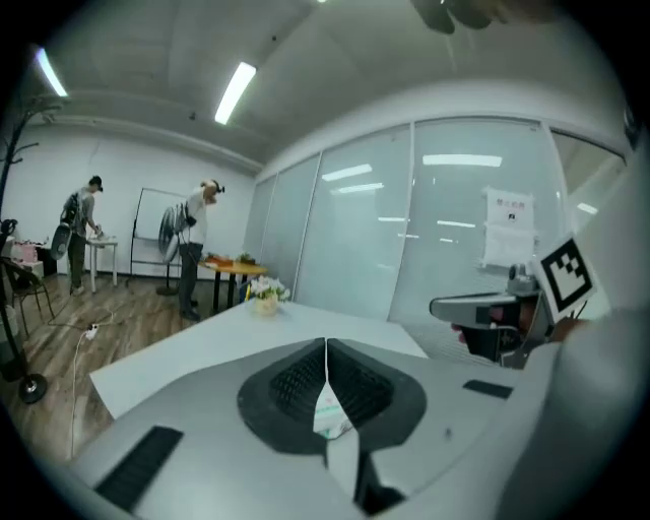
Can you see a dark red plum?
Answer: No
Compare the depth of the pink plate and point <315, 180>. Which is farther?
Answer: Not found
